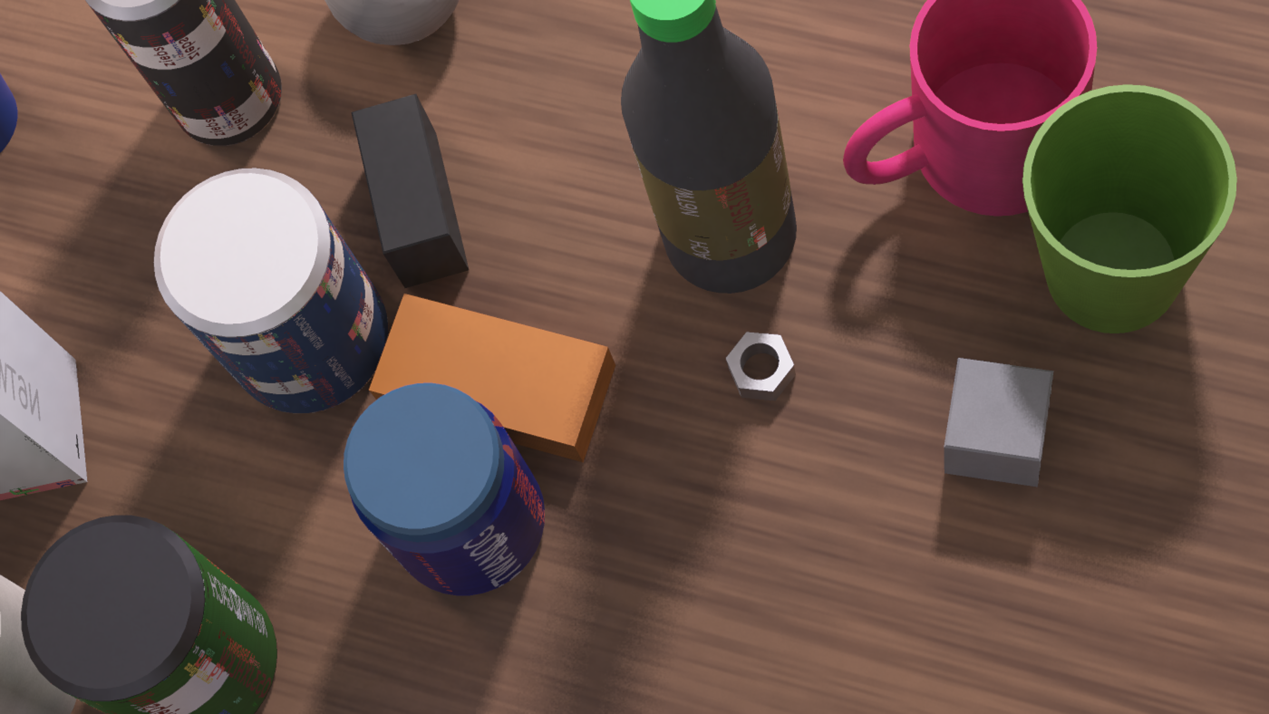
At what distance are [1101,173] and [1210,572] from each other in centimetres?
17.3

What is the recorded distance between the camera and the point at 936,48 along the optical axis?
99.0 cm

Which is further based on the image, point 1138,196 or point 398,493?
point 1138,196

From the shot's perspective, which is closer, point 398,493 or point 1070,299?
point 398,493

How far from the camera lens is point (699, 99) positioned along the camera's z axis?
2.813 feet

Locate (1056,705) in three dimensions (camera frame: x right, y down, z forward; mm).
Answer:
(172, 142, 936)

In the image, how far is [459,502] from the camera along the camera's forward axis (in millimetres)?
894

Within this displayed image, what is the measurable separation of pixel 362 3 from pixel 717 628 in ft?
1.052

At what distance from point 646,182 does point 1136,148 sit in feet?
0.670

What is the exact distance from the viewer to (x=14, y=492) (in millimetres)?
1021

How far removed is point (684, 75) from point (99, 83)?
1.216ft

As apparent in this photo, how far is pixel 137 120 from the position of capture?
1083 mm

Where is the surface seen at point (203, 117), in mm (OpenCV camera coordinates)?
(-195, -109, 1038)

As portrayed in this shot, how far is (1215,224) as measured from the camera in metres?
0.898

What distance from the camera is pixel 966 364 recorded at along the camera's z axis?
3.110 feet

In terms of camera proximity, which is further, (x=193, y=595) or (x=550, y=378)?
(x=550, y=378)

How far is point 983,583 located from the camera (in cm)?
95.7
